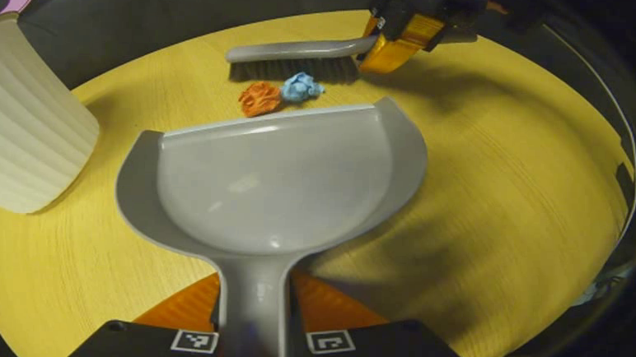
<question>Which of these is closer to the viewer: the dustpan at (271, 181) or the surface at (310, 293)? Answer in JSON.</question>
<answer>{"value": "surface at (310, 293)"}</answer>
<question>Which would the camera see as farther away: the surface at (250, 308) or the surface at (395, 280)? Answer in JSON.</question>
<answer>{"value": "surface at (395, 280)"}</answer>
<question>distance camera the surface at (413, 210)
I need it in mm. Answer in JSON.</question>
<answer>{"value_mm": 186}</answer>
<question>Between the surface at (353, 134) and the surface at (292, 298), which is nearer the lens? Answer in JSON.</question>
<answer>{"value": "surface at (292, 298)"}</answer>
<question>Please tell me the depth of the surface at (371, 318) as seen from the camera. I need it in mm. Answer in JSON.</question>
<answer>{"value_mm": 94}</answer>
